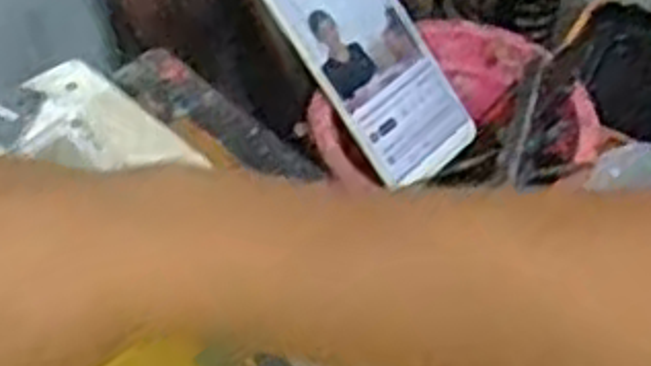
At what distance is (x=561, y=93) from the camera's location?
669 mm

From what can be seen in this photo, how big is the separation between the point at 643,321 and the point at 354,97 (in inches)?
15.51

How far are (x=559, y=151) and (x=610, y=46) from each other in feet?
0.61

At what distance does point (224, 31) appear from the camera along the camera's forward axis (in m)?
0.71

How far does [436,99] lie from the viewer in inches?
27.17

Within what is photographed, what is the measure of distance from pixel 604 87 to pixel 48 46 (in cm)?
36.9

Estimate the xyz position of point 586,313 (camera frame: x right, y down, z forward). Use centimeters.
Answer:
(6.1, 3.0, 28.1)

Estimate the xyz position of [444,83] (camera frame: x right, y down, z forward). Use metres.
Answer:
(0.069, -0.057, 0.691)

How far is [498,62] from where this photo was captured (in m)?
0.71

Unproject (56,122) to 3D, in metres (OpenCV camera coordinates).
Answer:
(-0.123, -0.028, 0.547)

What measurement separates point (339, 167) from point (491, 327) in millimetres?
360

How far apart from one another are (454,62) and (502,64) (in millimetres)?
28

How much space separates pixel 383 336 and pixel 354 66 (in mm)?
375

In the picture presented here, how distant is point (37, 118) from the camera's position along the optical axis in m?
0.55

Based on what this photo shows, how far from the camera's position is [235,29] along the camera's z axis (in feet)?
2.34

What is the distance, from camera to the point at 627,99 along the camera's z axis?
2.635 ft

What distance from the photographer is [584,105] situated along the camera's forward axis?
26.11 inches

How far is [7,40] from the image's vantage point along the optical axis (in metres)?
0.73
